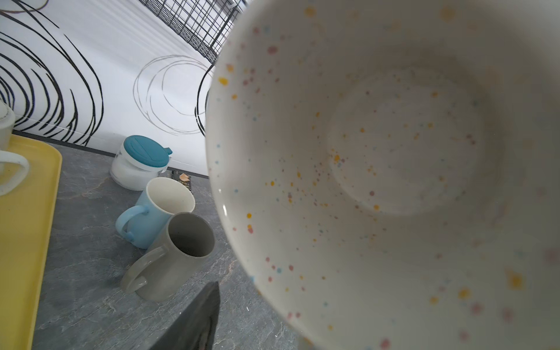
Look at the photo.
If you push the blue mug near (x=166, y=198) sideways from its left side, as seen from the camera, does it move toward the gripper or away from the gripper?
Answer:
toward the gripper
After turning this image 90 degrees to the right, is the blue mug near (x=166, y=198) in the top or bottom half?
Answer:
top
